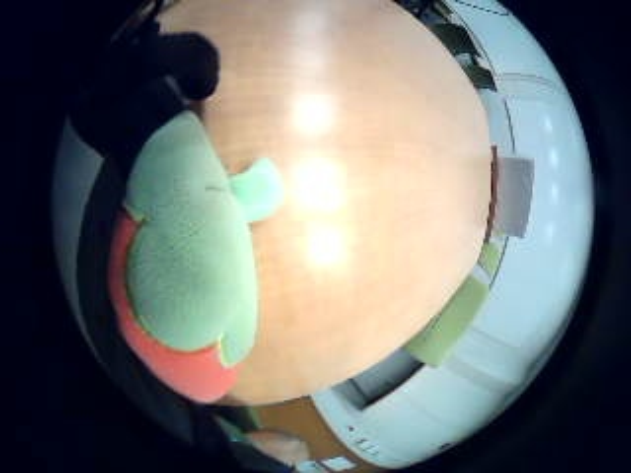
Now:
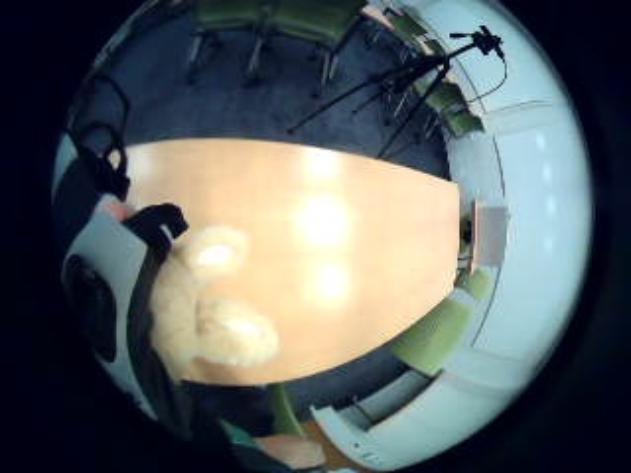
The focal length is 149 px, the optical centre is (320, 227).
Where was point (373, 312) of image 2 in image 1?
[362, 313]
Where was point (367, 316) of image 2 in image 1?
[338, 328]
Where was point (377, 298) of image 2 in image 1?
[379, 262]
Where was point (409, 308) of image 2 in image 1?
[444, 287]
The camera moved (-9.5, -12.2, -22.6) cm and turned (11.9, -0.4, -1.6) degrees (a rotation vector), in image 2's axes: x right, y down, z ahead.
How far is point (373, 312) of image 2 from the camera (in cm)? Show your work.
Same point in image 1: (362, 313)
Lens distortion: too large to triangulate
Depth ≈ 29.4 cm
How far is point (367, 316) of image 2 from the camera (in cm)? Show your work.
Same point in image 1: (338, 328)
Lens distortion: too large to triangulate
Depth ≈ 28.8 cm
